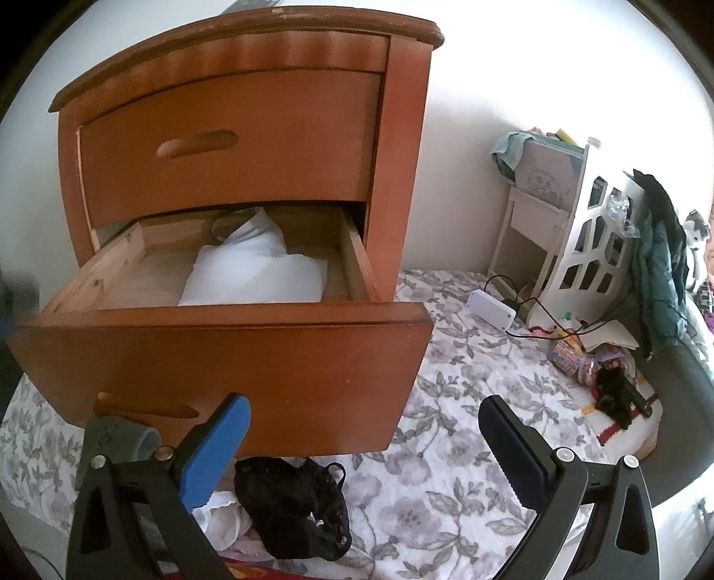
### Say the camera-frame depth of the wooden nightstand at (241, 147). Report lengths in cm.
I'd say 21.8 cm.

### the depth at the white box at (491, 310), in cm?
About 55.3 cm from the camera.

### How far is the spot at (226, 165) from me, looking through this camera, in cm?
About 22.5 cm.

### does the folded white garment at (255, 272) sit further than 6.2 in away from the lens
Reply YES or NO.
YES

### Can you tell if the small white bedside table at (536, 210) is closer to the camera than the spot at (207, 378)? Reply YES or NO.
NO

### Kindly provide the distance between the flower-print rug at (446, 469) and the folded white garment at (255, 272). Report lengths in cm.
About 33.8 cm apart.

